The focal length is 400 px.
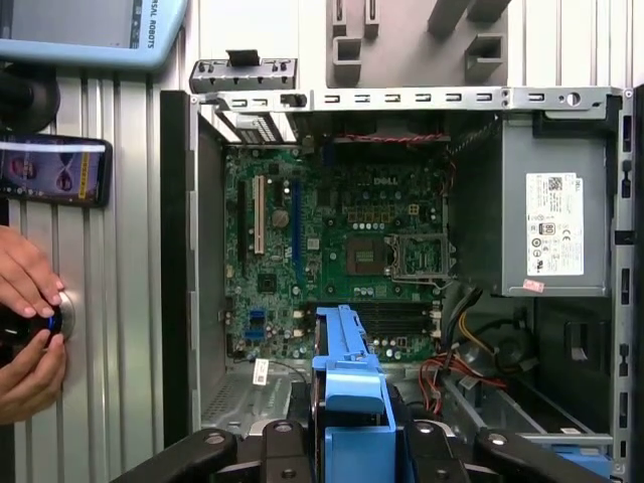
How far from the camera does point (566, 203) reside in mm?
300

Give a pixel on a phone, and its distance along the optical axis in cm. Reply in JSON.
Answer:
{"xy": [54, 171], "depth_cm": 46.6}

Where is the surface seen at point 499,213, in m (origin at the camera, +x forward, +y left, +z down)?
(0.307, -0.138, -0.026)

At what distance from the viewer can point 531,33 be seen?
456 millimetres

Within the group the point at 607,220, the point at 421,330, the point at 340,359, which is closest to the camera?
the point at 340,359

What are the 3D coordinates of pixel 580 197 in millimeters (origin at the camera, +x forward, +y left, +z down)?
(299, -196, -37)

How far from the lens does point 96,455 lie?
48.3cm

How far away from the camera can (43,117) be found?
471 millimetres

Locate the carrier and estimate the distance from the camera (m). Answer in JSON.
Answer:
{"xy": [353, 381], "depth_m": 0.120}

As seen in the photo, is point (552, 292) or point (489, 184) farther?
point (489, 184)

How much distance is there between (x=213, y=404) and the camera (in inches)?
14.79

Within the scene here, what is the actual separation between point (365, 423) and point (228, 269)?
0.351 m

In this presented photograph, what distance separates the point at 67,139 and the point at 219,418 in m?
0.368

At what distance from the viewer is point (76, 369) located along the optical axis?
1.583ft

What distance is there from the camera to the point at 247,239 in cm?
45.0

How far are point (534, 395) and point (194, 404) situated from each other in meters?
0.321

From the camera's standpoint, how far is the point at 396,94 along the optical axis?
0.289 metres

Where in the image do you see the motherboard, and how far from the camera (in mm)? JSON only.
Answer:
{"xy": [342, 243], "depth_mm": 448}

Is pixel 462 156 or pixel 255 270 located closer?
pixel 462 156

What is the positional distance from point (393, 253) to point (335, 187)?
0.098m
